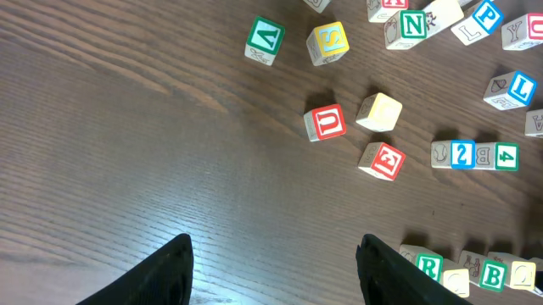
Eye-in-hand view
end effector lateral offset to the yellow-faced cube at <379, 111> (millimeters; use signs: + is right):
106
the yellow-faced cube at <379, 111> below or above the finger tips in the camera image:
above
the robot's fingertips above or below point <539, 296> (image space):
above
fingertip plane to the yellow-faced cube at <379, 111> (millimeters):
195
